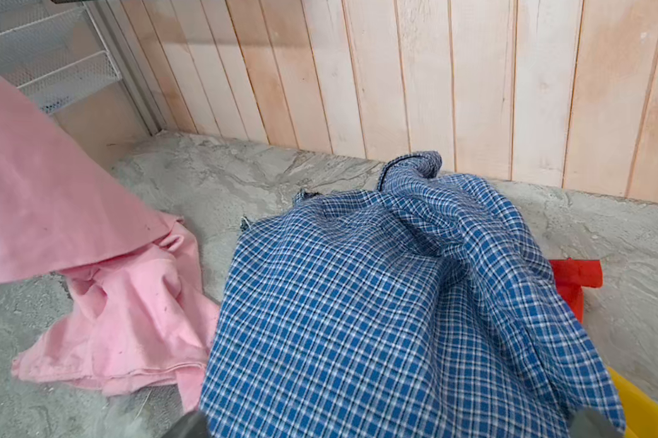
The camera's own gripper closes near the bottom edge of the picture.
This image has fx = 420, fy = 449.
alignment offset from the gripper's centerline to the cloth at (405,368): 0.009 metres to the right and 0.058 metres down
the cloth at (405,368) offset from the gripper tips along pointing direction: 0.069 metres
